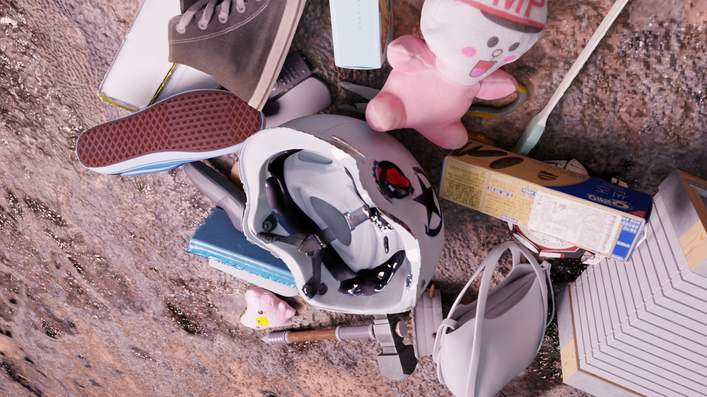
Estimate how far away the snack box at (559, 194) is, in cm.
54.4
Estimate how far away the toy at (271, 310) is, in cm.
87.1
